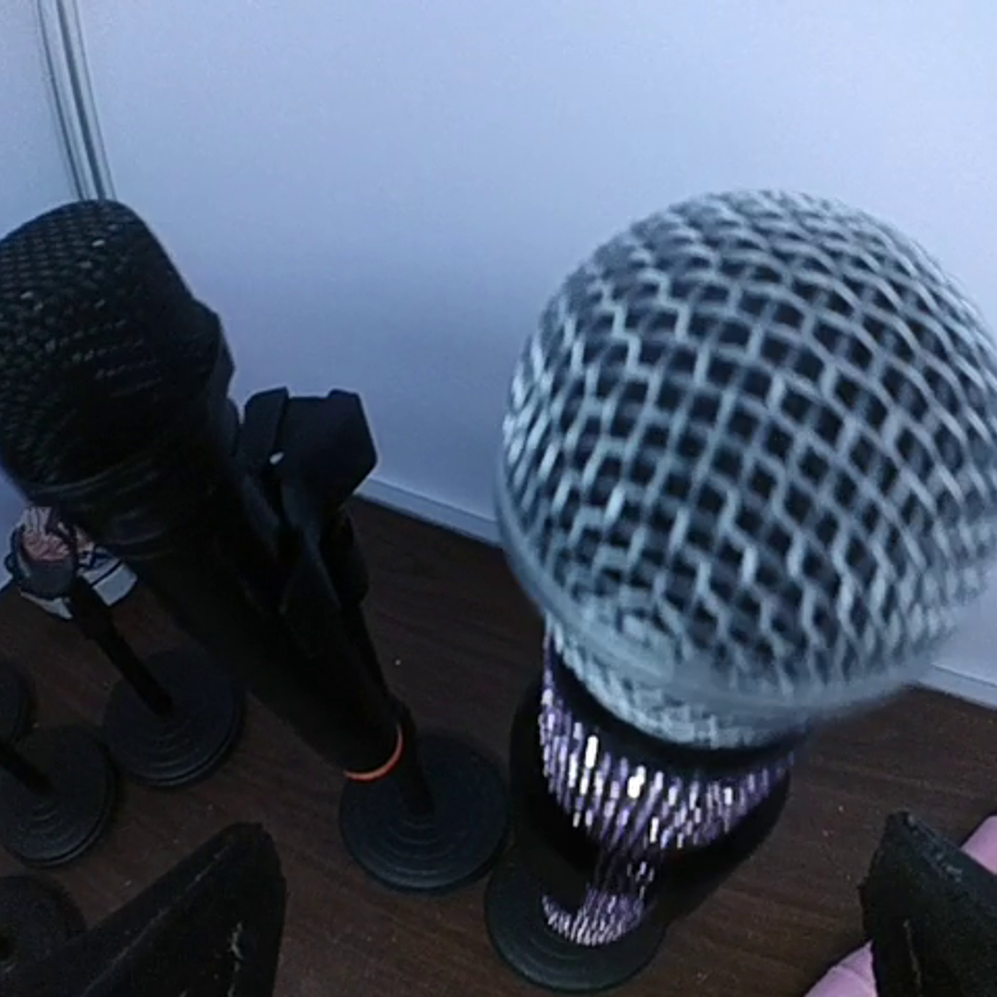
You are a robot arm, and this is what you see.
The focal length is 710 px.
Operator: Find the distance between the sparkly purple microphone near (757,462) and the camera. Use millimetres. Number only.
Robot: 48
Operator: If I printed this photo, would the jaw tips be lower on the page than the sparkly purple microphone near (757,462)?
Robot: yes
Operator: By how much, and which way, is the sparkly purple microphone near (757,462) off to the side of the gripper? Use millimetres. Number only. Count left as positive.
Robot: -12
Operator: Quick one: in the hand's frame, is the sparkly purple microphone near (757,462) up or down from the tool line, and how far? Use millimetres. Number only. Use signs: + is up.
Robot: +70
